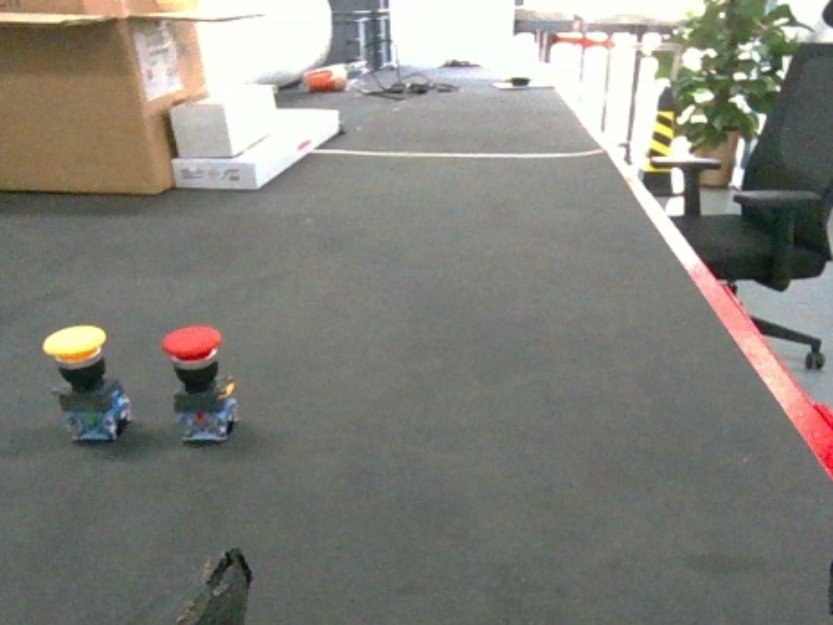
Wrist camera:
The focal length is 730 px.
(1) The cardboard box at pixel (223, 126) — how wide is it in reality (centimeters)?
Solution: 9.1
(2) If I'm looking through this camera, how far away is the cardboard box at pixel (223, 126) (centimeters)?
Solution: 110.9
